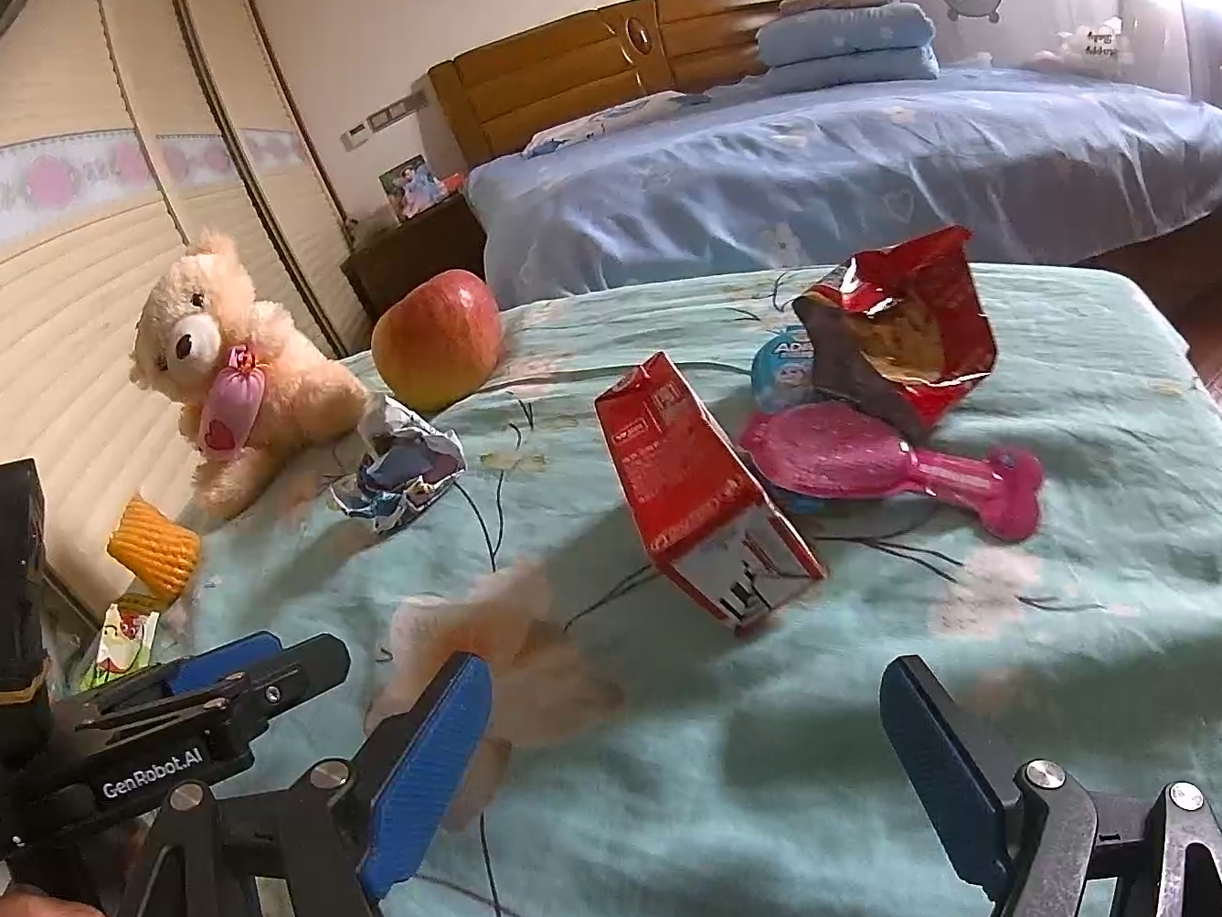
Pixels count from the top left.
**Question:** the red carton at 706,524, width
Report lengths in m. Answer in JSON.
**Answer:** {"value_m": 0.032}

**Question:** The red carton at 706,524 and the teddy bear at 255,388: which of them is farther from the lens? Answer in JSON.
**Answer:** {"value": "teddy bear"}

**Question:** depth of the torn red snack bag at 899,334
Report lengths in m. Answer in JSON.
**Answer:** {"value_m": 0.191}

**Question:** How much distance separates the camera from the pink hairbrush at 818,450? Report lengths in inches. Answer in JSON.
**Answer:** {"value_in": 7.3}

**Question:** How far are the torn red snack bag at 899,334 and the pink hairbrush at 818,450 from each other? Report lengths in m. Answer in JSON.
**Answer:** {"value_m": 0.057}

